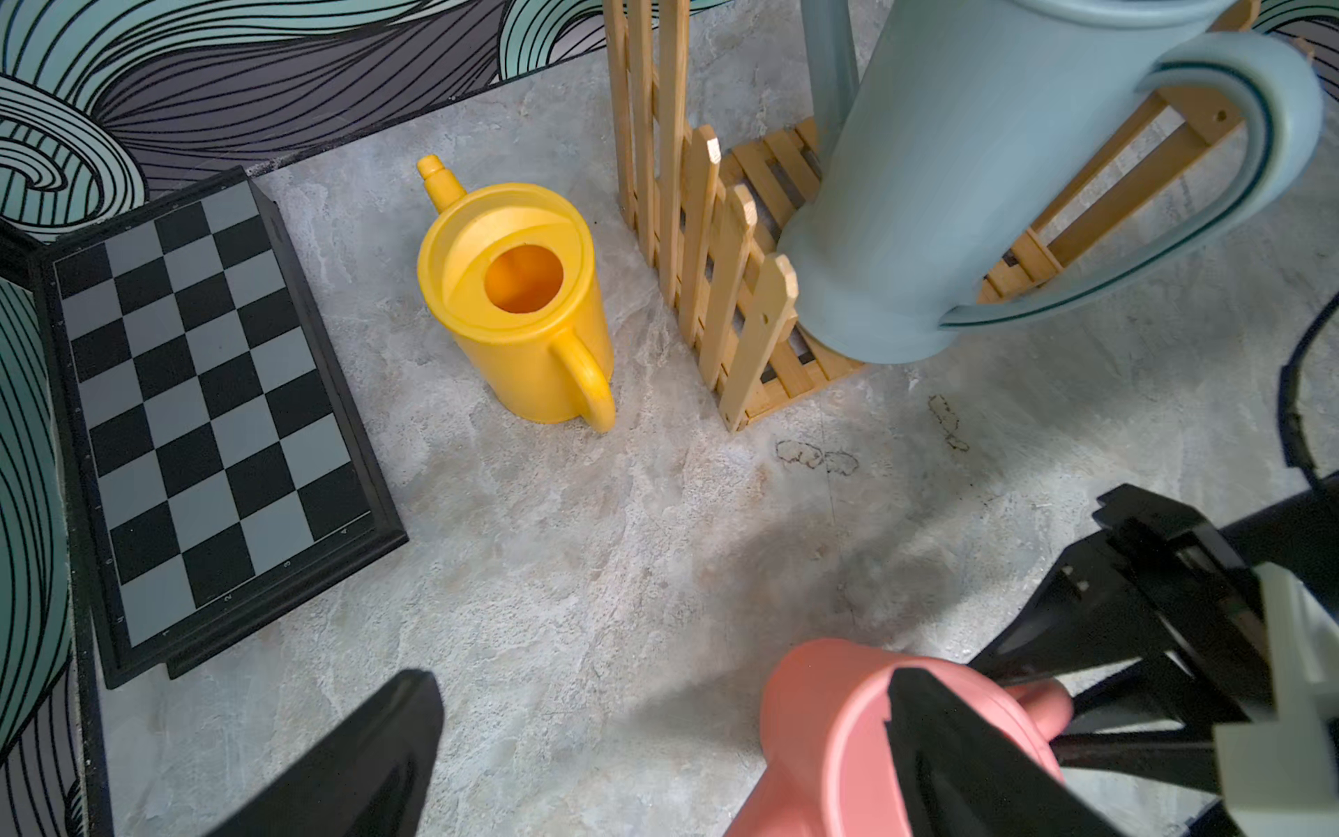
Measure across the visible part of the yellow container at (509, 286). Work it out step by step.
Real size ≈ 8.6 cm
Opposite edges: (430, 309), (596, 279)
Size in pixels = √((596 - 430)² + (309 - 279)²) = 169 px
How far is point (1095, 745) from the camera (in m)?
0.20
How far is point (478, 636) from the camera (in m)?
0.30
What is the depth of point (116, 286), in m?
0.34
